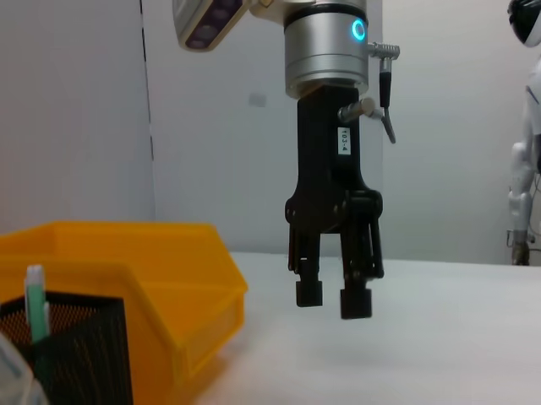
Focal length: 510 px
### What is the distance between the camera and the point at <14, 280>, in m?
0.399 m

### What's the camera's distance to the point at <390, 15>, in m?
2.217 m

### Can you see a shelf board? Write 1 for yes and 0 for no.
0

